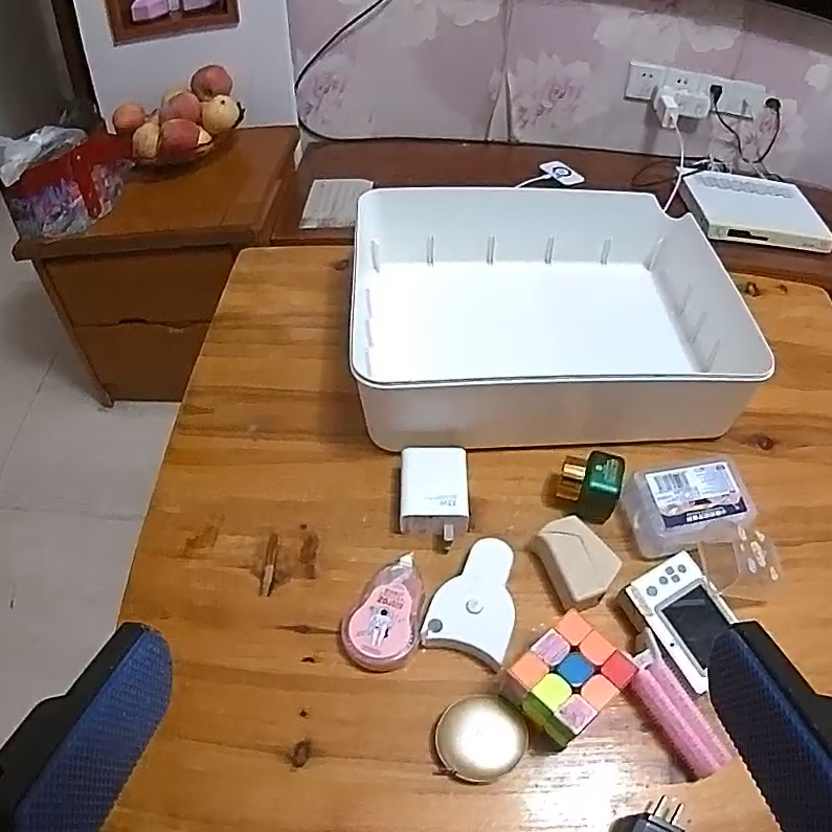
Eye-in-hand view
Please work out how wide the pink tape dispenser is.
It's about 3.9 cm across.
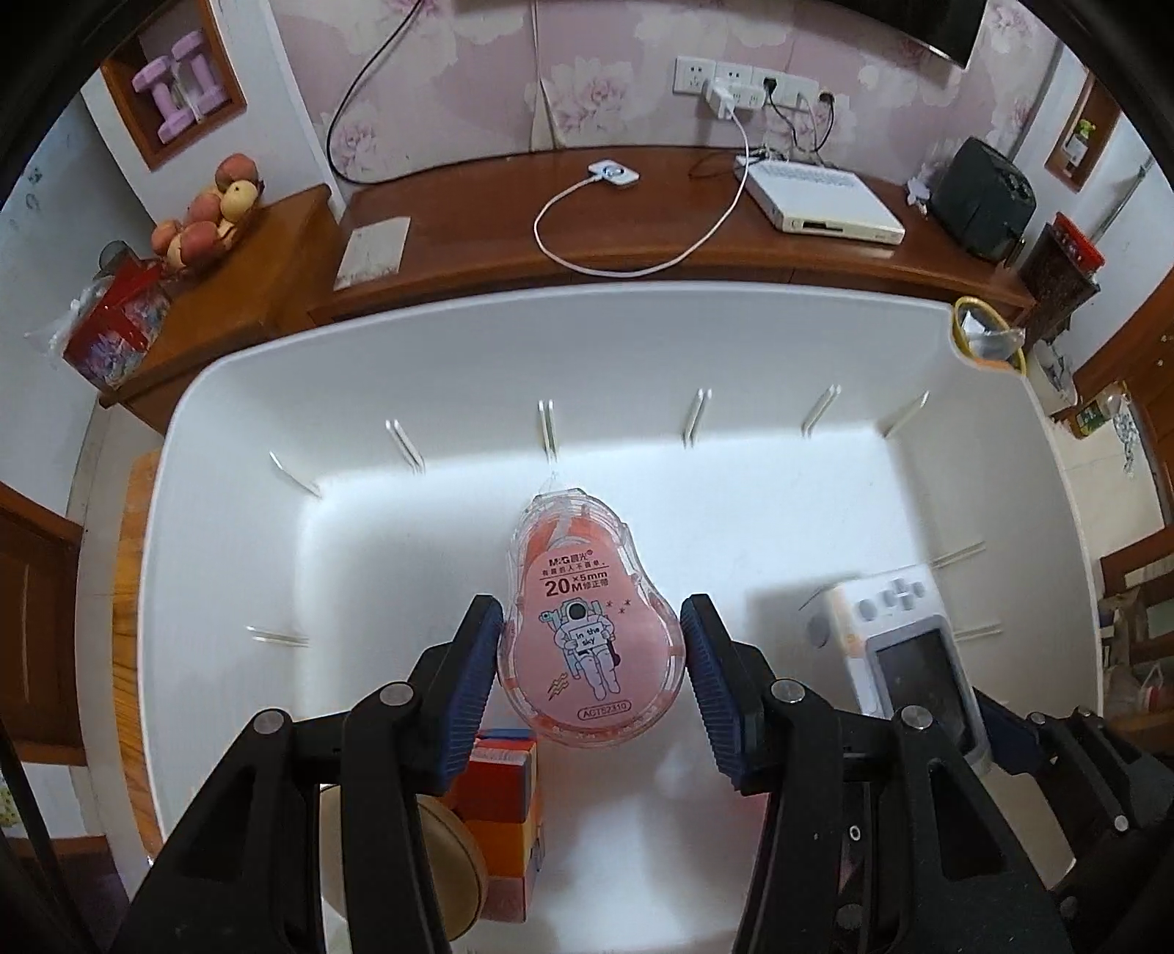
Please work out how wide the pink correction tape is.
It's about 4.0 cm across.
